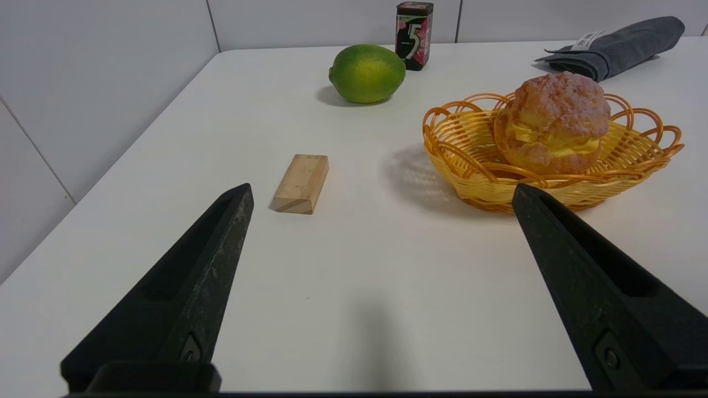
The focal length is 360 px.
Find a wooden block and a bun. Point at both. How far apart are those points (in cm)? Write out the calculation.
Wooden block: pixel (296, 197), depth: about 27.3 cm
Bun: pixel (551, 123), depth: about 23.7 cm
Difference across the image: about 18.3 cm
Depth difference = 27.3 - 23.7 = 3.6 cm
Total distance = sqrt(difference across the image^2 + depth difference^2) = sqrt(18.3^2 + 3.6^2) = 18.7 cm
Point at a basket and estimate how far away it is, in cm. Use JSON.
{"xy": [458, 123], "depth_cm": 29.6}
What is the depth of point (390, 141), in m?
0.359
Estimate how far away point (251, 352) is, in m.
0.199
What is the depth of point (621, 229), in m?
0.256
